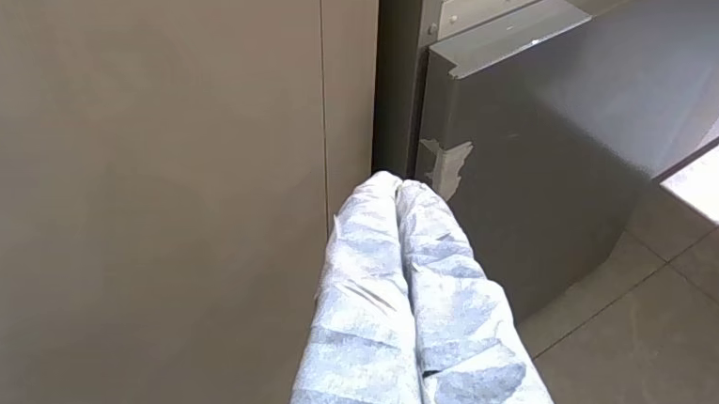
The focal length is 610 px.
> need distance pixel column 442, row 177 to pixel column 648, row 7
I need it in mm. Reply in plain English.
Straight-line distance, pixel column 442, row 177 to pixel column 648, row 7: 338 mm.
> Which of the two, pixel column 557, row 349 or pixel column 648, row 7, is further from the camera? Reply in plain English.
Of the pair pixel column 557, row 349 and pixel column 648, row 7, the one farther out is pixel column 557, row 349.
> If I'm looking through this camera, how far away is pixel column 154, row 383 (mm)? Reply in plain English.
From the lens, pixel column 154, row 383 is about 801 mm away.
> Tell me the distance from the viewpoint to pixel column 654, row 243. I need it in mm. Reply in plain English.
Along the camera's viewing axis, pixel column 654, row 243 is 1533 mm out.
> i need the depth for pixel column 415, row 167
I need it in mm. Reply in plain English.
The depth of pixel column 415, row 167 is 773 mm.
